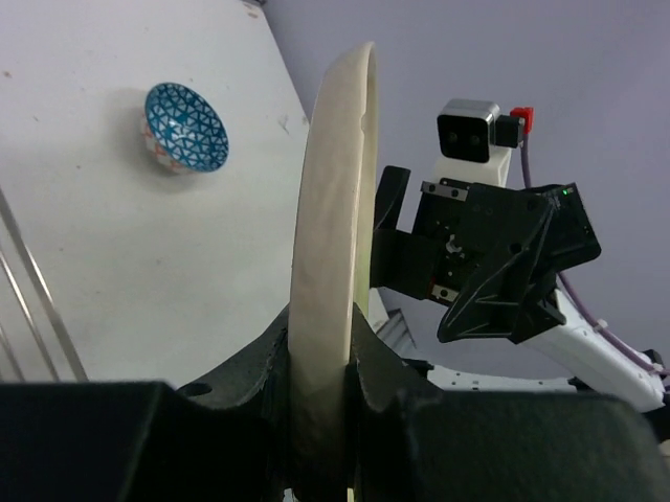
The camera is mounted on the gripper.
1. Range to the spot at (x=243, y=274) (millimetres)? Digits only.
575
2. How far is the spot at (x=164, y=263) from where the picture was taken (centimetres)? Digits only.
47.9
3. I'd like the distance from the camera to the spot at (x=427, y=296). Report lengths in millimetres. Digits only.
331
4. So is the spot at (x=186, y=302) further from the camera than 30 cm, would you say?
Yes
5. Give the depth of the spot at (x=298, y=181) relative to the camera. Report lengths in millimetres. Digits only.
755
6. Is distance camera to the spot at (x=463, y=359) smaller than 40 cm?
No
